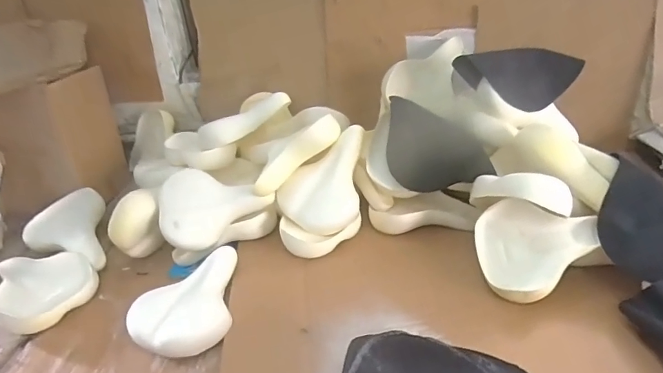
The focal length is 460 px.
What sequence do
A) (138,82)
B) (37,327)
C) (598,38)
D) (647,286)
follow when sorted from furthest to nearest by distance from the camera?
(138,82) → (598,38) → (37,327) → (647,286)

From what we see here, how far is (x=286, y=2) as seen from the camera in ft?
4.167

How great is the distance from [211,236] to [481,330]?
58.4 centimetres

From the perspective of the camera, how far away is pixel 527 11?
118.0 centimetres

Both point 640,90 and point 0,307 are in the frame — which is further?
point 640,90

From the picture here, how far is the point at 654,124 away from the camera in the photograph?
1145 mm

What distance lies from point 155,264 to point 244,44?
2.210 ft

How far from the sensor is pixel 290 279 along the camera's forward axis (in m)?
0.957

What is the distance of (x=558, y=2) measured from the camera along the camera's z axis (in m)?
1.144

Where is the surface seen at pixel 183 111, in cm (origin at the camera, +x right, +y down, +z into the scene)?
(-45.7, -23.0, 140.8)

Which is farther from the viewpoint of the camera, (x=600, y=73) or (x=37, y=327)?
(x=600, y=73)

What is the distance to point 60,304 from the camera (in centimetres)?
94.2

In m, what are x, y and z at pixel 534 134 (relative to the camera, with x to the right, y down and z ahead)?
(0.401, -0.102, 0.898)

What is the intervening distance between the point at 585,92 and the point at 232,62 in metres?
0.972

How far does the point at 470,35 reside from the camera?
3.845ft

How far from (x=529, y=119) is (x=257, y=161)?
0.637 m

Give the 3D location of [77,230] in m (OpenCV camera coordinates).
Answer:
(-0.594, 0.103, 1.066)

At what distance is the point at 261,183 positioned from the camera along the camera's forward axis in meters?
0.964

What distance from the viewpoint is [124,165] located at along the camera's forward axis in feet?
4.599

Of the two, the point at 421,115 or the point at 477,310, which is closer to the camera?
the point at 477,310

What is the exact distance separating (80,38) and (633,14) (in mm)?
1443

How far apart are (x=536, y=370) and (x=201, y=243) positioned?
0.688m

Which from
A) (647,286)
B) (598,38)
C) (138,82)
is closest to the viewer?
(647,286)
